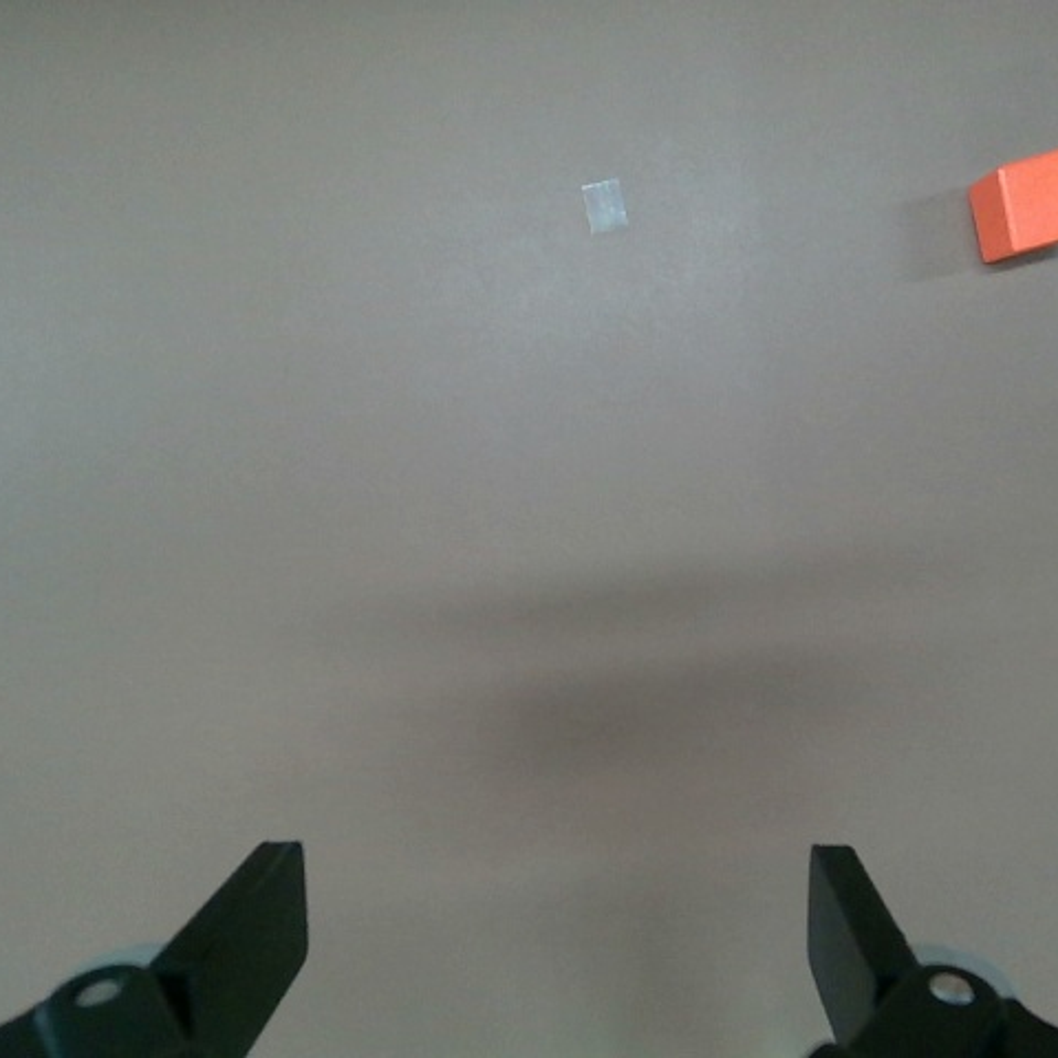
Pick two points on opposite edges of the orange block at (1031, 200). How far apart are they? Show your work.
Actual span ≈ 5.2 cm
Opposite edges: (1020, 159), (1045, 246)
Apparent span = √((1045 − 1020)² + (246 − 159)²) = 91 px
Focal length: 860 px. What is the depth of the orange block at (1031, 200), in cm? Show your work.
Depth = focal length × actual span / apparent span = 860 × 5.2 / 91 = 49.1 cm
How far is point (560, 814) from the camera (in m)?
0.62
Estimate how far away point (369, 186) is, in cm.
54.7
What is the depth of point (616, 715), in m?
0.60
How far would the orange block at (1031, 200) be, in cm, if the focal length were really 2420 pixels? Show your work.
Depth = focal length × actual span / apparent span = 2420 × 5.2 / 91 = 138.3 cm
